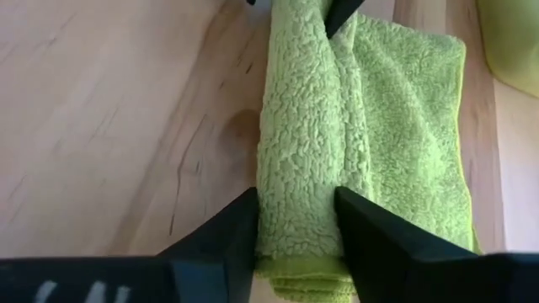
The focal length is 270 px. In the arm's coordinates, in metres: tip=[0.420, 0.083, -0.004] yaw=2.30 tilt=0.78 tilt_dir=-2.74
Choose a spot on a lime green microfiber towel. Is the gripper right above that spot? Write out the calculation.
Lime green microfiber towel: pixel (360, 133)
Spot straight below the gripper: (297, 199)
Error right in the picture ~ 0.028 m
Error up in the picture ~ 0.030 m
Picture right, in the arm's axes = (cos(yaw), sin(yaw)) = (cos(2.30), sin(2.30)) = (-0.666, 0.746)
Picture up, in the arm's axes = (-sin(yaw), cos(yaw)) = (-0.746, -0.666)
Move = error right * picture right + error up * picture up = 0.028 * (-0.666, 0.746) + 0.030 * (-0.746, -0.666) = (-0.041, 0.001) m
Goal = tip + move = (0.420, 0.083) + (-0.041, 0.001) = (0.379, 0.084) m
Length of the move = sqrt((-0.041)**2 + 0.001**2) = 0.041 m
Lined up (within 0.02 m)? 0.041 >= 0.02, so no
